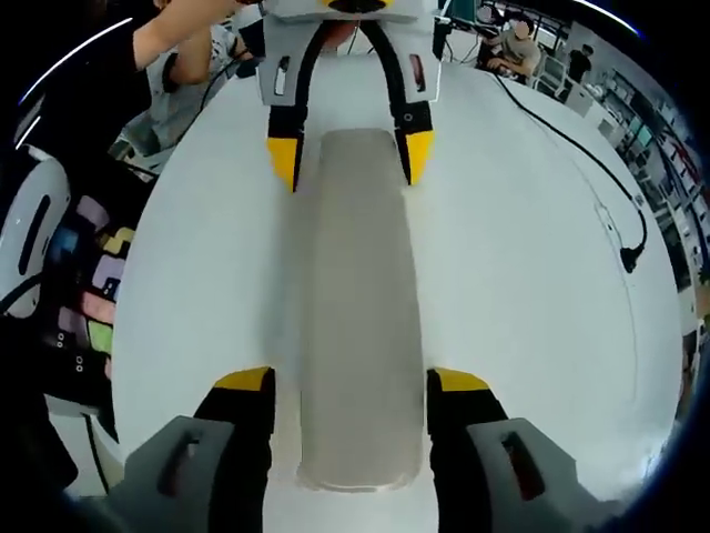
<question>Tell me how far it is between the spot at (265, 207) and the long white table located at (534, 279). [centimeters] A rough figure will do. Number only.</question>
<answer>22</answer>
<question>how far away is the spot at (365, 198) from the camera in this shot
[centimeters] A rough figure will do. Number only.</question>
<answer>15</answer>
<question>For the log: distance between the spot at (331, 463) and the spot at (191, 378), in centimeters? A rough figure will do. Number only.</question>
<answer>11</answer>
<question>Calculate the distance from the spot at (365, 319) to the spot at (395, 443). [centimeters] A rough figure will do. Number only.</question>
<answer>6</answer>
<question>Estimate depth: the long white table located at (534, 279). [centimeters] A rough figure will do. Number only.</question>
<answer>14</answer>
